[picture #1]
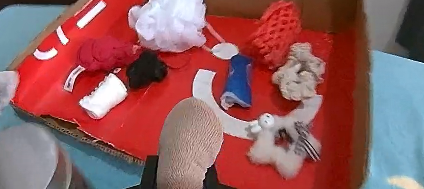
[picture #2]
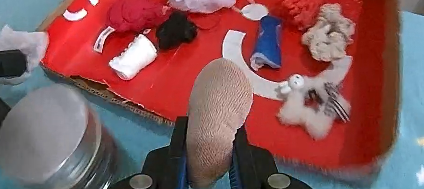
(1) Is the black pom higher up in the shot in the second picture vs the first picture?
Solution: yes
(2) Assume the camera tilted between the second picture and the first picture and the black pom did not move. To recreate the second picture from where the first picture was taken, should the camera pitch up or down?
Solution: down
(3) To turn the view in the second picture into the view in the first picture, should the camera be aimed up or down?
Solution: up
